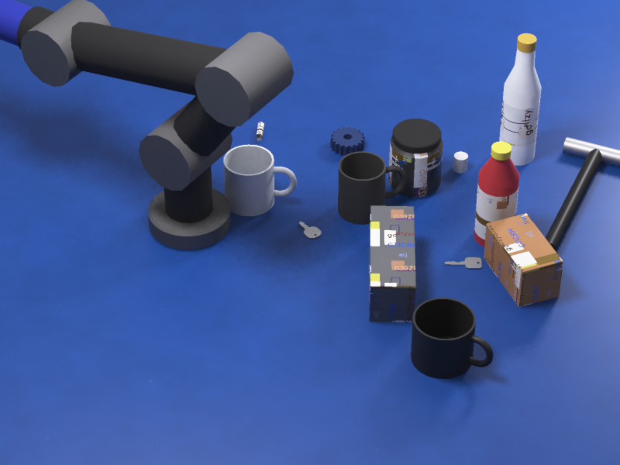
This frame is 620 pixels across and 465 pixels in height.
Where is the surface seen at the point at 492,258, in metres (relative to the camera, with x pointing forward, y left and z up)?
(2.806, -0.280, -0.040)

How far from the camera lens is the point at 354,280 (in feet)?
9.19

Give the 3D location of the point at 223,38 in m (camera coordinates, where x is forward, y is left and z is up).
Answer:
(3.304, 0.156, 0.351)

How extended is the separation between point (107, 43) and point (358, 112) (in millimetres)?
548

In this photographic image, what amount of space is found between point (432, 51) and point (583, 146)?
39.0 centimetres

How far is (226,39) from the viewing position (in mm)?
3302

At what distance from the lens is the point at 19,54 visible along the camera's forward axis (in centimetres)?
326.4

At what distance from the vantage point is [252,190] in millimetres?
2885

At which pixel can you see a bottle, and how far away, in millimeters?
[521,103], 2939 millimeters

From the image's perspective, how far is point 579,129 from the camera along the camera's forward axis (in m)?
3.10

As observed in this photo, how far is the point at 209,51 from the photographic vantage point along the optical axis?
2.65 metres

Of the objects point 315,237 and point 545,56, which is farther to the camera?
point 545,56

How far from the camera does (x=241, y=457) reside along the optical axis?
251.9 cm

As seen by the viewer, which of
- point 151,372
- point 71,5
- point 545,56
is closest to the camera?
point 151,372

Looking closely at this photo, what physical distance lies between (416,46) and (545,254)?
679 mm

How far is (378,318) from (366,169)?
302mm

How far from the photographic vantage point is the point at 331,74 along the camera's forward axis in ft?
10.56

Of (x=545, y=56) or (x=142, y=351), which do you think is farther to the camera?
(x=545, y=56)
